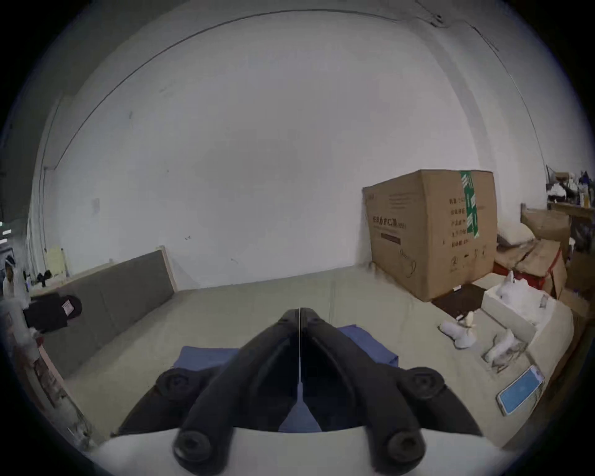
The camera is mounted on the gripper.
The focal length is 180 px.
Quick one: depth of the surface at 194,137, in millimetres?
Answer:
Its depth is about 1002 millimetres.
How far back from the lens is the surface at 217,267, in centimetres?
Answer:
I'd say 115.1 centimetres.
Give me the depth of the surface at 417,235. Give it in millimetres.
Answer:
Roughly 569 millimetres.
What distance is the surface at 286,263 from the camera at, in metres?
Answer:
Depth: 1.146 metres.
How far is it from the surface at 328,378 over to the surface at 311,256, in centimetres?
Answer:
Around 108.2 centimetres.
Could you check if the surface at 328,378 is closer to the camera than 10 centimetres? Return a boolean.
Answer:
True
